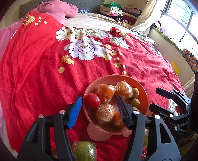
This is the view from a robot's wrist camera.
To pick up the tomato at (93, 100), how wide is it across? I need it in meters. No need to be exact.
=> ~0.03 m
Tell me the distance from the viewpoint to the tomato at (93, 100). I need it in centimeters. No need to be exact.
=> ~13 cm
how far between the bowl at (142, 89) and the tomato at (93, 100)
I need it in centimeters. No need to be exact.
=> ~13 cm
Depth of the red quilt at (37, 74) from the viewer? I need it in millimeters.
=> ~152 mm
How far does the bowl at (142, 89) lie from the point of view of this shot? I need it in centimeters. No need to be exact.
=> ~18 cm
